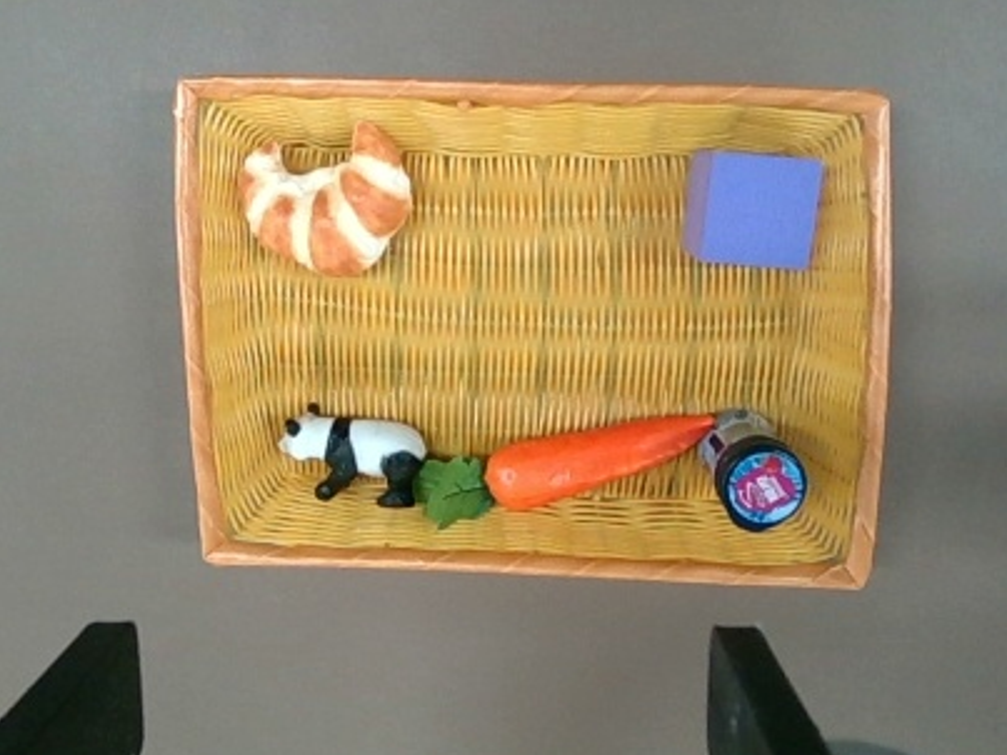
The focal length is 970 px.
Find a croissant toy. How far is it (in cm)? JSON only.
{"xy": [331, 218], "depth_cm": 55.7}
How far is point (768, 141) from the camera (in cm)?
55.8
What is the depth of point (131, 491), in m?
0.636
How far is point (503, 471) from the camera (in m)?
0.587
